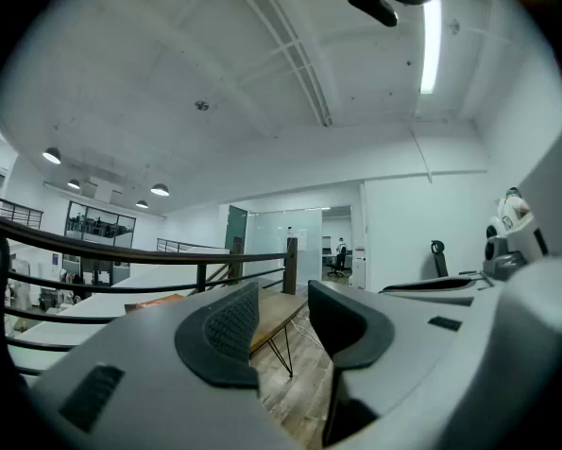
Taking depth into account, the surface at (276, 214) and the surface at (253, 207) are 37 in apart.
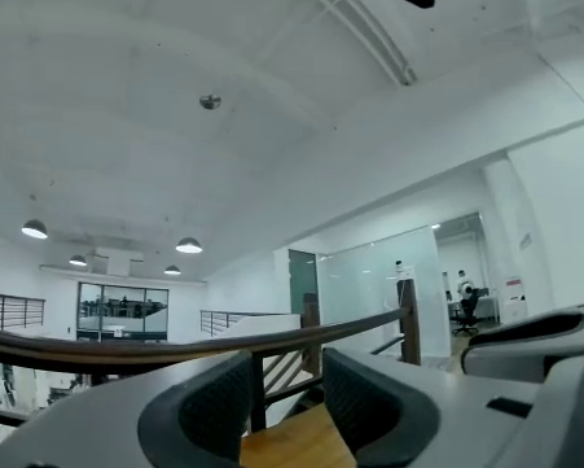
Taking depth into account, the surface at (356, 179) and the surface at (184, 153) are 100 in apart.
